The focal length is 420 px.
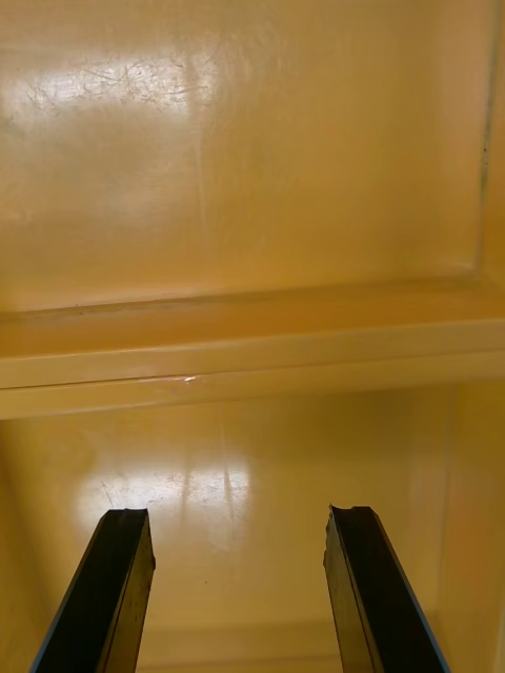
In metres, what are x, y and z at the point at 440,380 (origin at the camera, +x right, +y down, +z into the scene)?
(0.089, 0.024, 0.185)

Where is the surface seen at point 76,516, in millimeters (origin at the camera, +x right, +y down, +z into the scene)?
(-117, 134, 288)

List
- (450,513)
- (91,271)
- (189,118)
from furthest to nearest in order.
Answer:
(450,513) → (91,271) → (189,118)

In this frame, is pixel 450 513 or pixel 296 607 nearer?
pixel 450 513

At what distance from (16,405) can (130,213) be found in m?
0.114

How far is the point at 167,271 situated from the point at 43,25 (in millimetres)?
133

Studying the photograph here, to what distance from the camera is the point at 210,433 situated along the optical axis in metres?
0.266

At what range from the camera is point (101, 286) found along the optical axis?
0.239 metres

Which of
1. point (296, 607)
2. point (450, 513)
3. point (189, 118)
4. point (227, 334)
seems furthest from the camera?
point (296, 607)

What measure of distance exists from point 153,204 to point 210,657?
0.350 meters

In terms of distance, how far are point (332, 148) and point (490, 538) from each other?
0.240 metres

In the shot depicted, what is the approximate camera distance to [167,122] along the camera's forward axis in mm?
212

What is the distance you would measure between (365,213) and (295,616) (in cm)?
30.0

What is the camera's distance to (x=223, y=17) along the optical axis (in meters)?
0.198

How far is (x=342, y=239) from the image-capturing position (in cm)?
23.0

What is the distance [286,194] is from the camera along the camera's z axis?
0.223 metres

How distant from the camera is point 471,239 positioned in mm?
229

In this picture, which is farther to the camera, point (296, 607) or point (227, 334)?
point (296, 607)

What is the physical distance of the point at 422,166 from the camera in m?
0.218

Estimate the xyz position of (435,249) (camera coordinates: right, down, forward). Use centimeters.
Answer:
(10.8, -4.3, 23.1)

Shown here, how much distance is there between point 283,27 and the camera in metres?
0.199

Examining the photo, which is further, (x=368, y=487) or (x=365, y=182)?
(x=368, y=487)

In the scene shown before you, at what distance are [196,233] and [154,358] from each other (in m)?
0.081
